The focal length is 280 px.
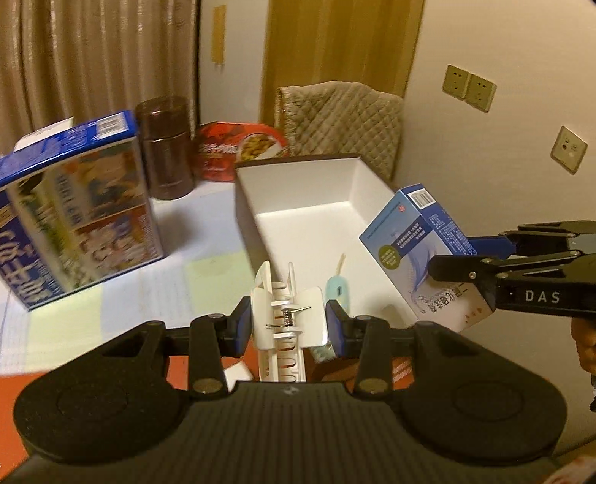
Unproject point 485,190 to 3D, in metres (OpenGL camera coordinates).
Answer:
(0.538, 0.144, -0.675)

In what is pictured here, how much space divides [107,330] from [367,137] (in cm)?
77.6

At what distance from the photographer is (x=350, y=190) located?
0.569 meters

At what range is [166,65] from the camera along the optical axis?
1072 millimetres

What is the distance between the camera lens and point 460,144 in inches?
27.62

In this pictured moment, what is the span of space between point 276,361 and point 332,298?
0.258 metres

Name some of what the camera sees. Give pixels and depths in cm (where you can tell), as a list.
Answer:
- open white rectangular box (261, 222)
- pale checked tabletop (208, 276): 41.7 cm

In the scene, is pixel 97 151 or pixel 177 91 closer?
pixel 97 151

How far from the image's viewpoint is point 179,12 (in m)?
0.908

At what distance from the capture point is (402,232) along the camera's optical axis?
0.197 metres

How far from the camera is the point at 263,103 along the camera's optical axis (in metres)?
0.627

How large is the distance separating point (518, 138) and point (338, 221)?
0.543 metres

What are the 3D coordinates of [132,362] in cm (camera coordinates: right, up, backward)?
(-4.4, -3.3, -6.2)

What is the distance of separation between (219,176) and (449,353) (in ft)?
1.910

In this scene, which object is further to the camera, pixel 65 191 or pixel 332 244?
pixel 332 244

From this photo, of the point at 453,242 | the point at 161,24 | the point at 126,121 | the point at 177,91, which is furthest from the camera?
the point at 177,91

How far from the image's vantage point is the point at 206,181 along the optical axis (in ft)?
1.948

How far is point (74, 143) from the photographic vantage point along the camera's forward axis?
0.796 ft
